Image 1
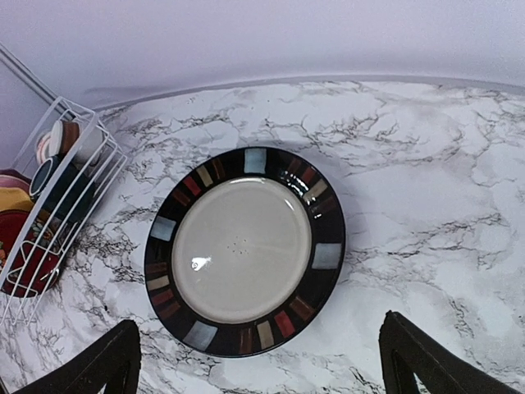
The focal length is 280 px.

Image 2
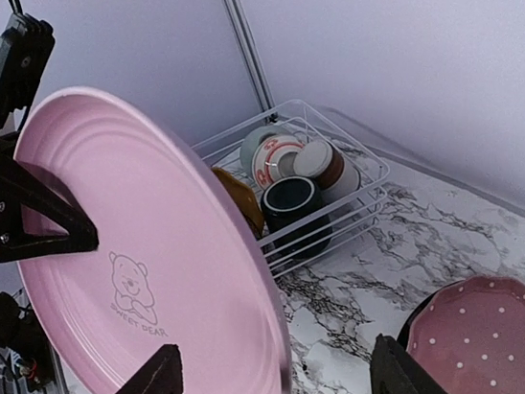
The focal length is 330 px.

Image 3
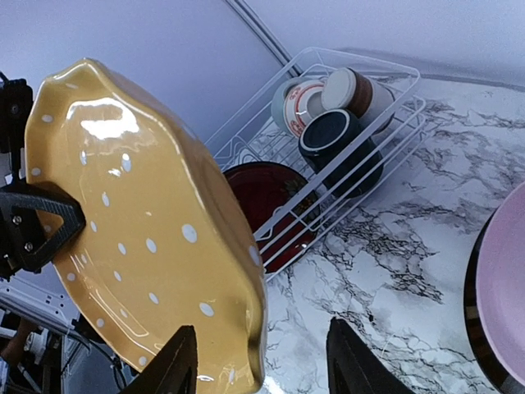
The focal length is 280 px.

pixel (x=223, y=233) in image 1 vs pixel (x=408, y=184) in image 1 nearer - pixel (x=408, y=184) in image 1
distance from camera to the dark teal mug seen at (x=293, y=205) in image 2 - 41.3 centimetres
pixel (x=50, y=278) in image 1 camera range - 37.1 centimetres
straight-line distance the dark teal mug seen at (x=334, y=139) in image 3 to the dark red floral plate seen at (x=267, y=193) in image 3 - 11.0 centimetres
